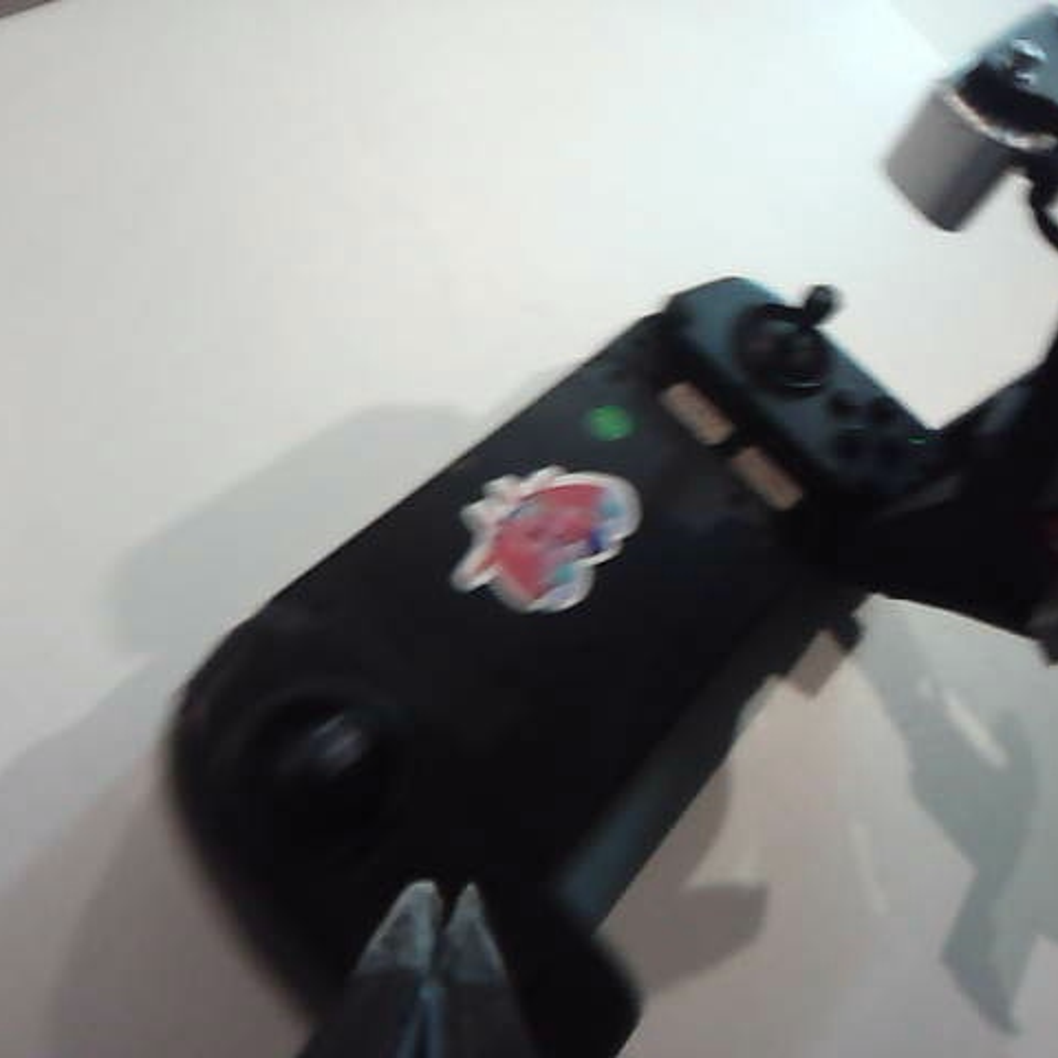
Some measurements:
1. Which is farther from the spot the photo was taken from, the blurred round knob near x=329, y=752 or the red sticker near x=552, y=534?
The red sticker
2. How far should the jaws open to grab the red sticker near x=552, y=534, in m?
About 0.038 m
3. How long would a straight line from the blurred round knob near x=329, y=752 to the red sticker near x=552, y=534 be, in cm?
About 7.8 cm
